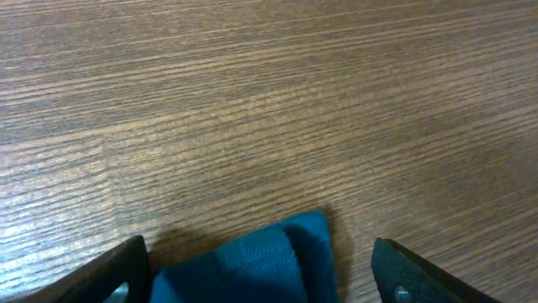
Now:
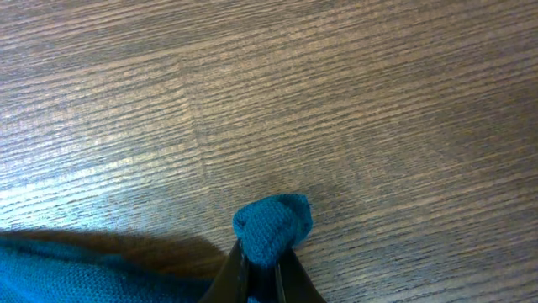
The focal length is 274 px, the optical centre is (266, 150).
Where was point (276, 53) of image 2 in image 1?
[207, 135]
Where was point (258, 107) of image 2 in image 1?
[186, 191]
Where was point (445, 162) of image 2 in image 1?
[368, 243]
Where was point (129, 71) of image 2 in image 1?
[43, 153]
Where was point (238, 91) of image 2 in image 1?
[166, 175]
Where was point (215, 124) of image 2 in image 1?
[139, 211]
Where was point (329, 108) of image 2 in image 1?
[259, 192]
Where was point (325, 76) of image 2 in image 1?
[255, 158]
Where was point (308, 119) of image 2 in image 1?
[238, 203]
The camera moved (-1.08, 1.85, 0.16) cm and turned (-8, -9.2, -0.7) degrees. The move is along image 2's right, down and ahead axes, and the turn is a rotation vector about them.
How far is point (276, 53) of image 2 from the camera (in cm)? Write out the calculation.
In image 1: (207, 135)
Lens distortion: small
Without the rotation = (207, 135) rotated by (8, 9.2, 0.7) degrees = (252, 96)
Shift in y = 96 - 53 = 43 px
Pixels from centre = 96 - 150 = -54 px
Depth = (focal length * move down - pixels from centre * move ahead) / shift = (274 * 1.85 - (-54) * 0.16) / 43 = (506.9 - (-8.64)) / 43 = 515.54 / 43 = 12.0 cm
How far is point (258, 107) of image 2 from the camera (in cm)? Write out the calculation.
In image 1: (186, 191)
Lens distortion: small
Without the rotation = (186, 191) rotated by (8, 9.2, 0.7) degrees = (232, 151)
Shift in y = 151 - 107 = 44 px
Pixels from centre = 151 - 150 = 1 px
Depth = (focal length * move down - pixels from centre * move ahead) / shift = (274 * 1.85 - 1 * 0.16) / 44 = (506.9 - 0.16) / 44 = 506.74 / 44 = 11.5 cm
